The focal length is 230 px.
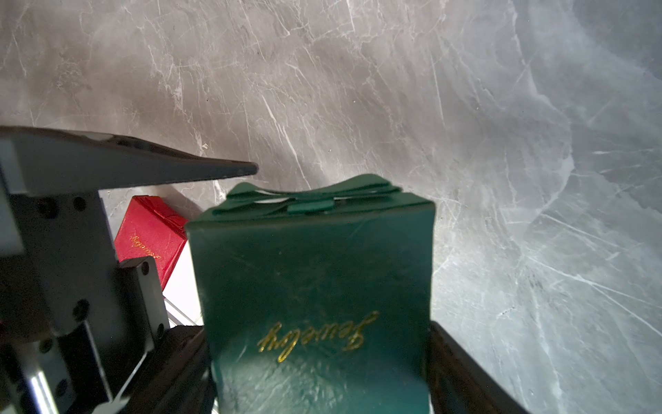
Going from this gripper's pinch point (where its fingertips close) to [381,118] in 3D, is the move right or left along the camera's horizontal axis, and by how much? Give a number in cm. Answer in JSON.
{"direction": "right", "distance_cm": 5.8}

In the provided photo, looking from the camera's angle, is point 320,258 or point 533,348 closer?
point 320,258

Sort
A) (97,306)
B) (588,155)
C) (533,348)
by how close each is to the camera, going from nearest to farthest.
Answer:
(97,306) → (588,155) → (533,348)

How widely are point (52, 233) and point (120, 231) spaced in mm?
224

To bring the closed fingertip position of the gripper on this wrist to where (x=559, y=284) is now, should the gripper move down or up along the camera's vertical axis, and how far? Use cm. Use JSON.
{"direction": "down", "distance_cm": 2.1}

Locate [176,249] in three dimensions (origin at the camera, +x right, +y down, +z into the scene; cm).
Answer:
(-16.5, 5.0, 26.0)

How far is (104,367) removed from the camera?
0.366ft

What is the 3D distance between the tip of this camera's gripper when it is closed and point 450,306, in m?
0.198

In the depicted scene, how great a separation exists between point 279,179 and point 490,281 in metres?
0.239

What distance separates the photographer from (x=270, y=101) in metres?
0.259

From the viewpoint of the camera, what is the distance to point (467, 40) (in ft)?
0.703

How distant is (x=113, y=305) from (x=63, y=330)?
0.033m

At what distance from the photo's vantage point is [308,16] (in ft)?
0.797

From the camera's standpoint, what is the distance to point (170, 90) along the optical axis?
0.285 meters

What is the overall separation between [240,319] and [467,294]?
0.235m

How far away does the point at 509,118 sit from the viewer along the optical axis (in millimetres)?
212

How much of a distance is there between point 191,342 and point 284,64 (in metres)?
0.252

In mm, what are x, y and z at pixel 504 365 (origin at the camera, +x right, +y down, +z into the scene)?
(180, 152, 231)

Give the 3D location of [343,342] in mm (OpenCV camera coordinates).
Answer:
(7, 47, 84)

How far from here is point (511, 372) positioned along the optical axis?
0.230 meters

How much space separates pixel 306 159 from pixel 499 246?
20.9 centimetres

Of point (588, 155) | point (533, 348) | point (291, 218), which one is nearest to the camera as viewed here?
point (291, 218)

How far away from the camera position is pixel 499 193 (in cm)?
21.9

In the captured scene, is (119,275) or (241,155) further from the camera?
(241,155)

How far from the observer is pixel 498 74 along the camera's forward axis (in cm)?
21.1

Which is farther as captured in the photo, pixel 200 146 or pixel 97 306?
pixel 200 146

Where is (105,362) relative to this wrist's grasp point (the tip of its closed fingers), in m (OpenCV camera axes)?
(-0.107, 0.022, 0.017)
